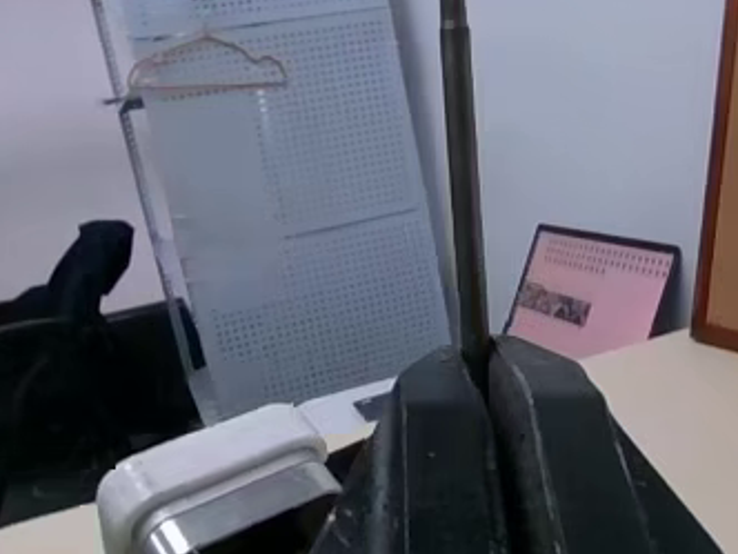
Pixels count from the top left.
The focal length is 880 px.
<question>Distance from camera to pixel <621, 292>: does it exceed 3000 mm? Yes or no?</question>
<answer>No.</answer>
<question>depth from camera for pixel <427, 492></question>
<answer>6.8 cm.</answer>
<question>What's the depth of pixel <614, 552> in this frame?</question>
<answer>6.3 cm.</answer>
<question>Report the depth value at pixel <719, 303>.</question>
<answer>84.6 cm.</answer>
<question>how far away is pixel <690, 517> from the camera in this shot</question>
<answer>6.9 cm.</answer>
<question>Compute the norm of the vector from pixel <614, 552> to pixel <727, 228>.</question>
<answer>86.4 cm.</answer>
